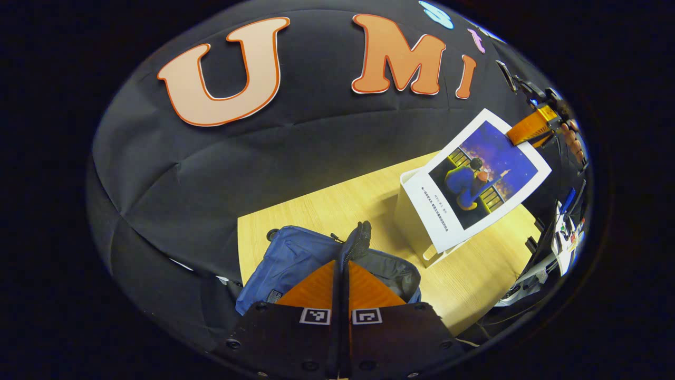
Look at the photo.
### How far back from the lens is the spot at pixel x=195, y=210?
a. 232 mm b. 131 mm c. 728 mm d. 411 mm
d. 411 mm

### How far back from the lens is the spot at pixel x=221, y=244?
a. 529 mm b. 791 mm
a. 529 mm

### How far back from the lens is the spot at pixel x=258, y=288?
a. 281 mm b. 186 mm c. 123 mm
a. 281 mm

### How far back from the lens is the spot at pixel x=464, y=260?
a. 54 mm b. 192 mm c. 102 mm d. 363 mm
d. 363 mm

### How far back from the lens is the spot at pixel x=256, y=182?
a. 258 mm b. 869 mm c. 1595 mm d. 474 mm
d. 474 mm

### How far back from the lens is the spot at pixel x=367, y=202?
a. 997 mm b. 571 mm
b. 571 mm

